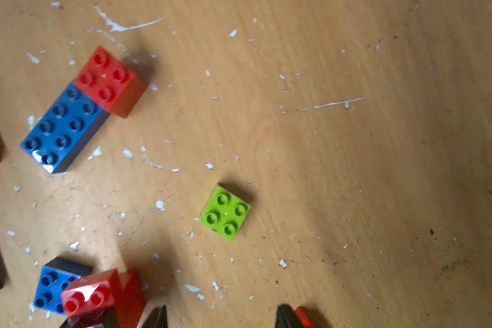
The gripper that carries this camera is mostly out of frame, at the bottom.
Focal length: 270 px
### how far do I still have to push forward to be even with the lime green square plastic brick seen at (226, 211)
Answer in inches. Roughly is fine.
Looks like 4 in.

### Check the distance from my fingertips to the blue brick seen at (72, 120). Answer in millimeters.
Roughly 172 mm.

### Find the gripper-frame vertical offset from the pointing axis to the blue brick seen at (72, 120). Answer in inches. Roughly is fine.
It's 1 in up.

